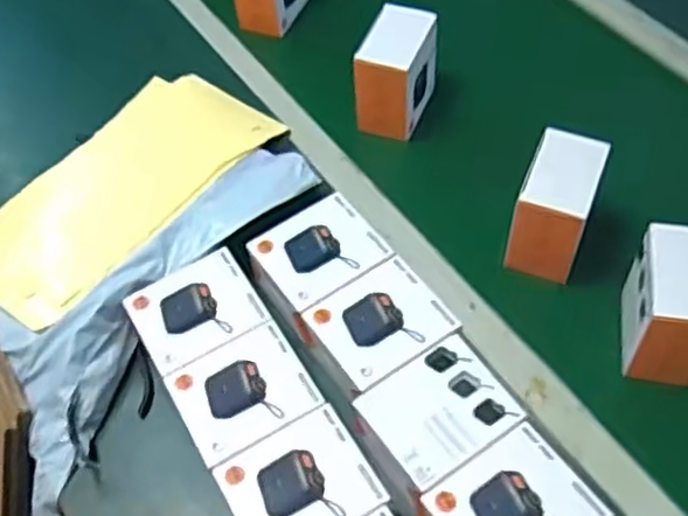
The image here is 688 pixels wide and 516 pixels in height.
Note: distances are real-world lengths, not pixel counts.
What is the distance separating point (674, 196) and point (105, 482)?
0.695m

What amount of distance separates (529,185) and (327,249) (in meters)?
0.196

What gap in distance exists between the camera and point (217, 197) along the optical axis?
794mm

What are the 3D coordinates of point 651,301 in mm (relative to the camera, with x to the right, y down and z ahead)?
(256, 36, 658)

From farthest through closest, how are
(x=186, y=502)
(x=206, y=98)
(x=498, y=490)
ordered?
(x=206, y=98) → (x=186, y=502) → (x=498, y=490)

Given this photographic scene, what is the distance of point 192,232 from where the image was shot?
30.09 inches

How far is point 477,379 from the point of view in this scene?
663 millimetres

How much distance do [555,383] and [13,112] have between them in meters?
0.736

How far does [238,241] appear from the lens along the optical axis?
0.759 metres

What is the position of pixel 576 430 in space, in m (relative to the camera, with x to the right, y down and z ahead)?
(0.205, 0.152, 0.697)

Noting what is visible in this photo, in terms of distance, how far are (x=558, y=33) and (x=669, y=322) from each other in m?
0.493

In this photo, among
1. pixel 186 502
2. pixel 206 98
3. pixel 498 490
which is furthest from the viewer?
pixel 206 98

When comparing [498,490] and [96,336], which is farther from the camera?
[96,336]

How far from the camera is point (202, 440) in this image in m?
0.643

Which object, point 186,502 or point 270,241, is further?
point 270,241

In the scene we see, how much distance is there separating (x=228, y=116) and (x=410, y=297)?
34.0 centimetres

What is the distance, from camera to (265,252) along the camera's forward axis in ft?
2.454

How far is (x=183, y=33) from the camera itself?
41.22 inches

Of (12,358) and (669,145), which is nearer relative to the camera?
(12,358)

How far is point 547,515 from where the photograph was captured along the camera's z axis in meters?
0.596

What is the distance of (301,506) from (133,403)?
0.695 feet

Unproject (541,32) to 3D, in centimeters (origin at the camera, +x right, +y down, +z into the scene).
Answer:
(25.6, -29.3, 102.1)

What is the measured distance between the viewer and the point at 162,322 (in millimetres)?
712
